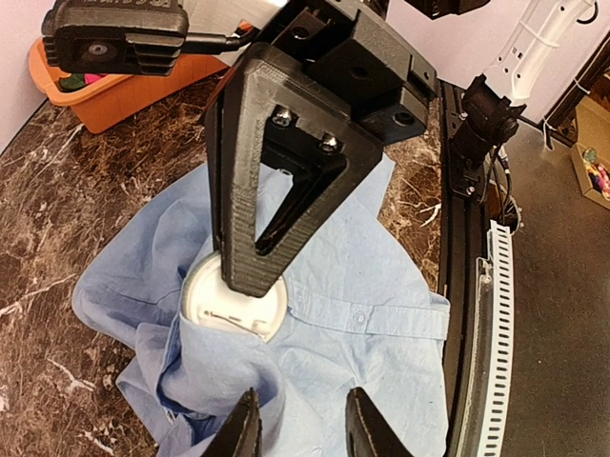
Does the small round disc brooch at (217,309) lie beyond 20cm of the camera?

no

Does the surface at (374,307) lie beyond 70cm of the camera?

no

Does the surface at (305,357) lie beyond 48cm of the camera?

no

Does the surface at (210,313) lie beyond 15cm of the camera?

no

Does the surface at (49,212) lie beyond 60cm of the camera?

no

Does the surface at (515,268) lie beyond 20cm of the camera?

yes

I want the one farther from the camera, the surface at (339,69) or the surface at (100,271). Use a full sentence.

For the surface at (339,69) versus the surface at (100,271), the deeper object is the surface at (100,271).

